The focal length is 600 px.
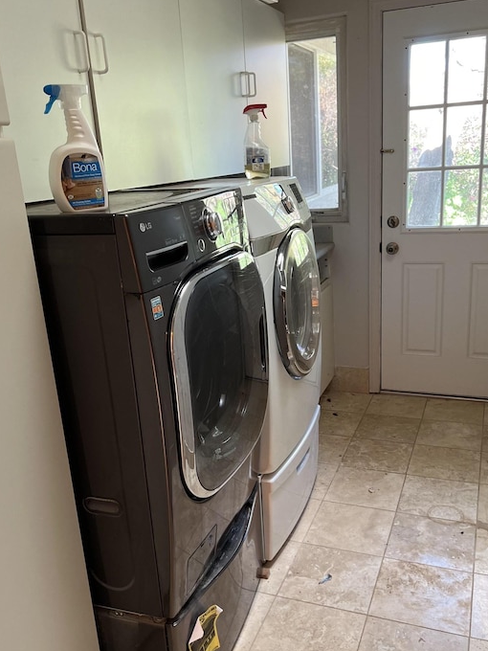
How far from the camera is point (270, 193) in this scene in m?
1.90

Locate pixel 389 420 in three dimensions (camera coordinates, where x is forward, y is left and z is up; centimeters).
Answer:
(302, -74, -49)

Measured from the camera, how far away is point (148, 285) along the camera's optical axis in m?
1.15

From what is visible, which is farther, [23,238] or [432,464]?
[432,464]

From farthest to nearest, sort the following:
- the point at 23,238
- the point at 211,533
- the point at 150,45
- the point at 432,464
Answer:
the point at 432,464, the point at 150,45, the point at 211,533, the point at 23,238

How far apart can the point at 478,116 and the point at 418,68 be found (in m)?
0.37

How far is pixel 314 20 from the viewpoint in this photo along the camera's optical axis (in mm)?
3011

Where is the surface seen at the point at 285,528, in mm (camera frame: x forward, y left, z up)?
(2060, -145, -708)

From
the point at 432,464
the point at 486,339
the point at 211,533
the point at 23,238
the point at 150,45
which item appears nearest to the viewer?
the point at 23,238

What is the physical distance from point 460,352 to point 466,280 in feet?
1.27

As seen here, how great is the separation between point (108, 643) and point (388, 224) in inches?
93.5

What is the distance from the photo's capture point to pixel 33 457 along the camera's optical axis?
3.82ft

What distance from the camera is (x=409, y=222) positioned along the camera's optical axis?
3.08 m

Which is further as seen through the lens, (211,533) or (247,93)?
(247,93)

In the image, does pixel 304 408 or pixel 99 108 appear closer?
pixel 99 108

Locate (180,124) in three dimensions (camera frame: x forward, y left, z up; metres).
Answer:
(2.07, 0.22, 0.68)

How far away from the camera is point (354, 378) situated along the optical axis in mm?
3391

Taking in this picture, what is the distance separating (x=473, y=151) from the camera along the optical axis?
2869 mm

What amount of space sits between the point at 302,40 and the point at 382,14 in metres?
0.42

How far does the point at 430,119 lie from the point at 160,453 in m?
2.36

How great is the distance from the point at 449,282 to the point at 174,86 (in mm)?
1746

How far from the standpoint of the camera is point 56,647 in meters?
1.25

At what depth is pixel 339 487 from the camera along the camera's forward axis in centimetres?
245
